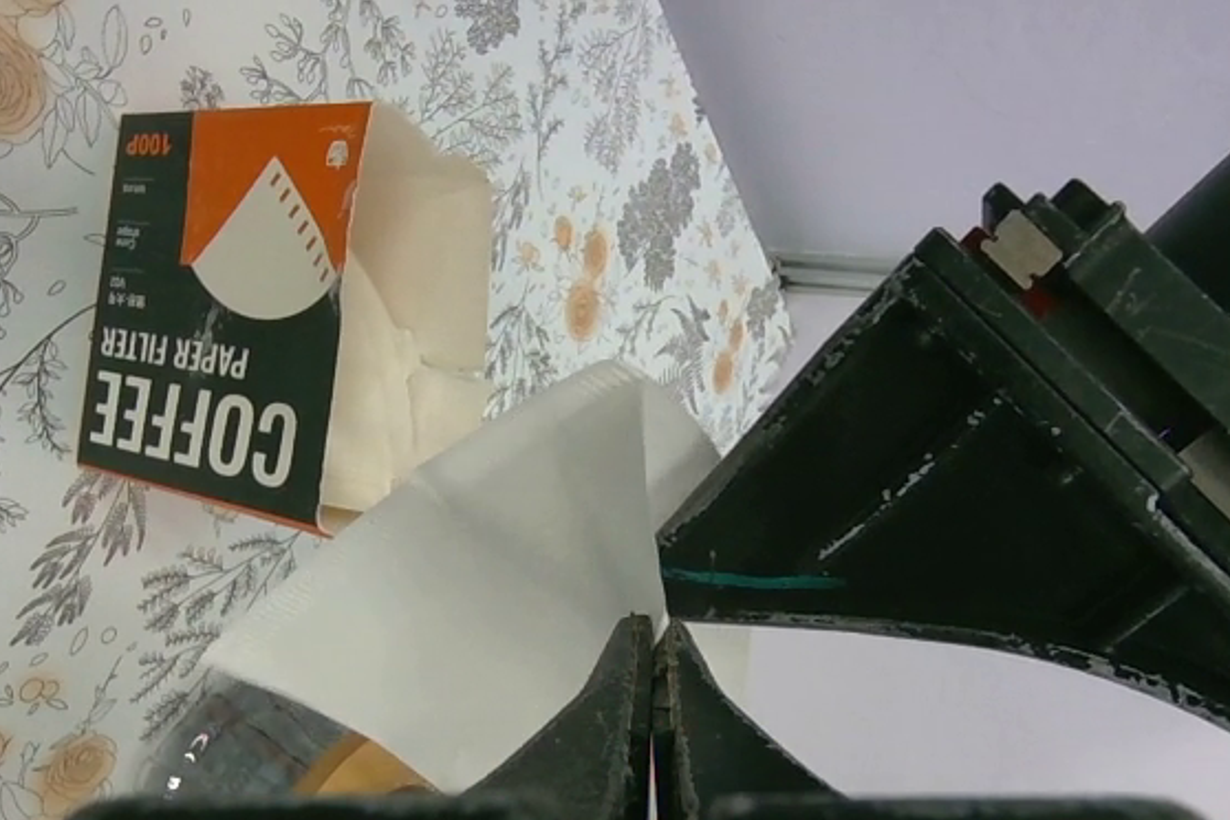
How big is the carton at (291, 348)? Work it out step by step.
True span ≈ 13.0 cm
Edges: (269, 516), (324, 103)
Apparent span = √((324 − 269)² + (516 − 103)²) = 417 px
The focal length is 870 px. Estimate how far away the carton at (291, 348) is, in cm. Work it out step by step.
Distance from the camera = focal length × true span ÷ apparent span = 870 × 13.0 ÷ 417 = 27.1 cm
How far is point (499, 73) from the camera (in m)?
0.474
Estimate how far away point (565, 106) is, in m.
0.528
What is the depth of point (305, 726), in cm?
38.0
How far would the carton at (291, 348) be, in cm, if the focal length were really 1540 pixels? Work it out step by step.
Distance from the camera = focal length × true span ÷ apparent span = 1540 × 13.0 ÷ 417 = 48.0 cm
